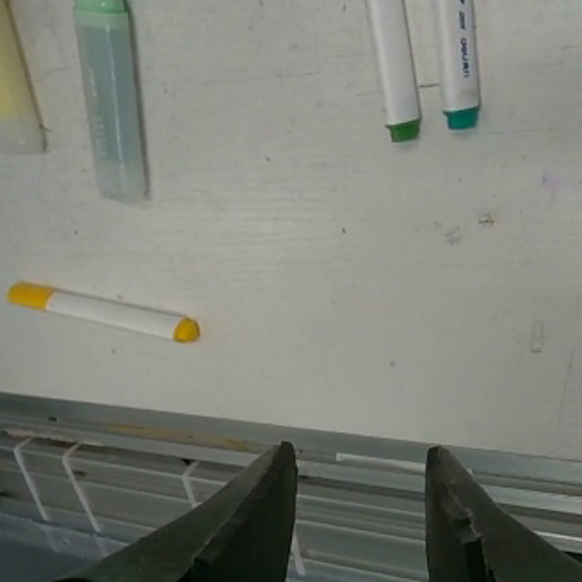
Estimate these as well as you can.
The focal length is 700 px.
**Distance from the jaw tips to the small yellow cap at (187, 328) along the approach axis, in inches?**
6.3 in

**Is it a move to the right to line the TCP up with the slim white pen at (406, 97)? Yes or no?**
yes

**What lateral offset separates the small yellow cap at (187, 328) from the gripper's fingertips, in inches?**
3.7 in left

**Would the slim white pen at (406, 97) remain out ahead of the end effector after it moves 4 in forward? Yes or no?**
yes

